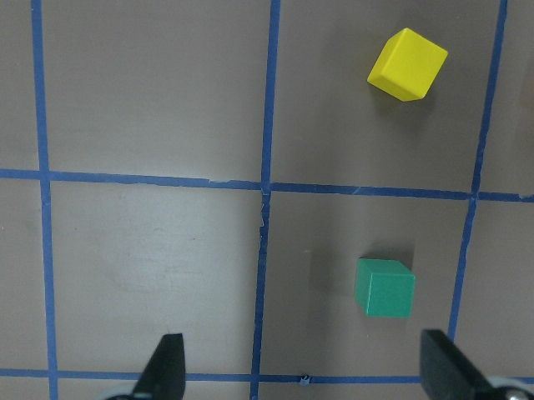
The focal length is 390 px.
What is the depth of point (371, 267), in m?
0.43
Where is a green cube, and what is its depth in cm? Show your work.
Pixel: (385, 287)
Edge pixels: (355, 286), (413, 290)
Span in pixels = sqrt((413 - 355)**2 + (290 - 286)**2) = 58 px
Physical span ~ 6.3 cm
Distance from the camera = focal length * physical span / span in pixels = 390 * 6.3 / 58 = 42.4 cm
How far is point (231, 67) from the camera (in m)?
0.41
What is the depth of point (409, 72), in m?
0.37
